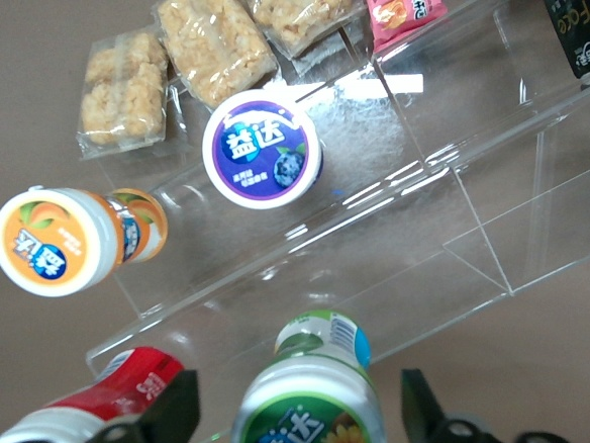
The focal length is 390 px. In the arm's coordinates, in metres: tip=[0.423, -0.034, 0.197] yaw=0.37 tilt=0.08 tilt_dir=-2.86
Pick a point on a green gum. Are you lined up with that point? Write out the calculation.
Green gum: pixel (308, 426)
Where the gripper would land: (303, 377)
Error right in the picture ≈ 0.005 m
Error up in the picture ≈ -0.004 m
Picture right, in the arm's axes = (cos(yaw), sin(yaw)) = (cos(0.37), sin(0.37)) = (0.932, 0.362)
Picture up, in the arm's axes = (-sin(yaw), cos(yaw)) = (-0.362, 0.932)
Move = error right · picture right + error up · picture up = 0.005 · (0.932, 0.362) + (-0.004) · (-0.362, 0.932) = (0.006, -0.002) m
Goal = tip + move = (0.423, -0.034) + (0.006, -0.002) = (0.429, -0.036) m
Length of the move = √(0.006² + (-0.002)²) = 0.006 m
Lined up (within 0.02 m)? 0.006 < 0.02, so yes
